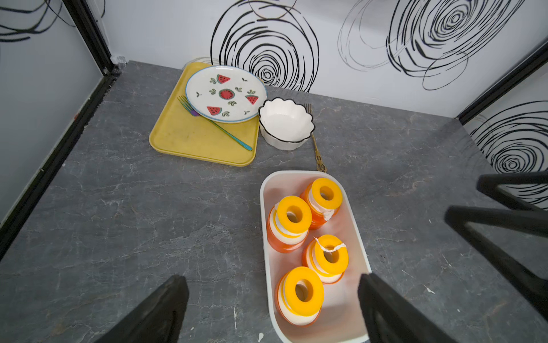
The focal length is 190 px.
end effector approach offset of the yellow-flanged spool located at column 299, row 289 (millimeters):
127
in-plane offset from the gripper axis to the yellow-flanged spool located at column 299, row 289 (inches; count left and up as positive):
-1.7, -7.8
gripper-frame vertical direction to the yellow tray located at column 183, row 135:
down
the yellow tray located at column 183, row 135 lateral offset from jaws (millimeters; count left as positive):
198
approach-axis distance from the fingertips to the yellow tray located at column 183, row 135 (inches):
14.0
